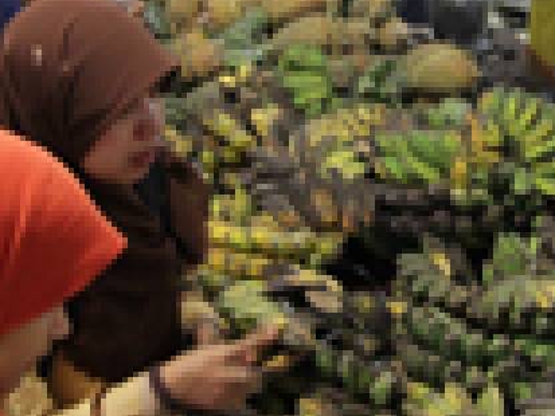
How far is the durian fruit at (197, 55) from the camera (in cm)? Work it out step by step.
Edges: (172, 50), (223, 50)
True size ≈ 14.3 cm
Apparent size = 223 - 172 = 51 px
Focal length ≈ 1160 px
Distance = focal length · true size / apparent size = 1160 · 14.3 / 51 = 325.3 cm
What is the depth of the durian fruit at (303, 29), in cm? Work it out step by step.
Edges: (274, 36), (333, 39)
True size ≈ 16.9 cm
Apparent size = √((333 - 274)² + (39 - 36)²) = 59 px
Distance = focal length · true size / apparent size = 1160 · 16.9 / 59 = 332.3 cm
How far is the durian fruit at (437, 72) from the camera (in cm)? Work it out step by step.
Edges: (404, 68), (478, 68)
True size ≈ 19.4 cm
Apparent size = 478 - 404 = 74 px
Distance = focal length · true size / apparent size = 1160 · 19.4 / 74 = 304.1 cm
